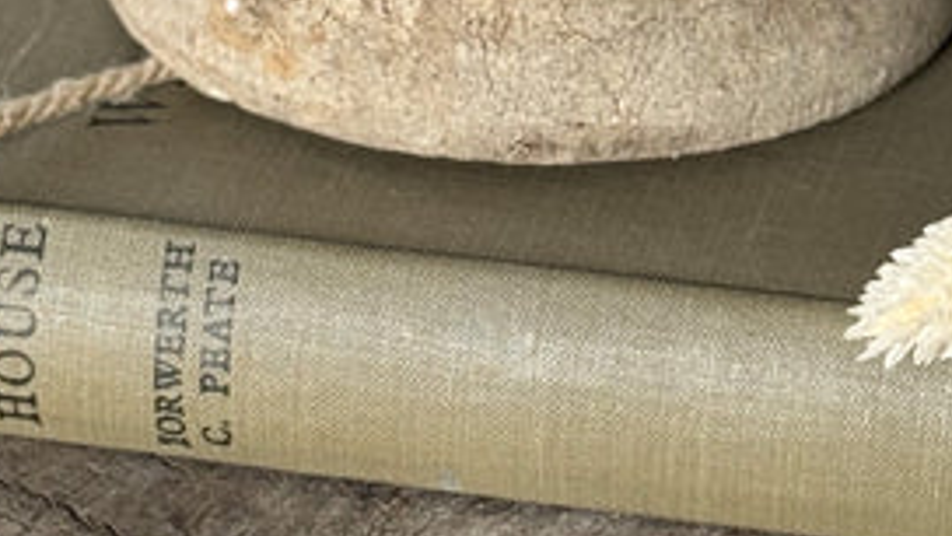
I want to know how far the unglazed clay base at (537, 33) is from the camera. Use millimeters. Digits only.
656

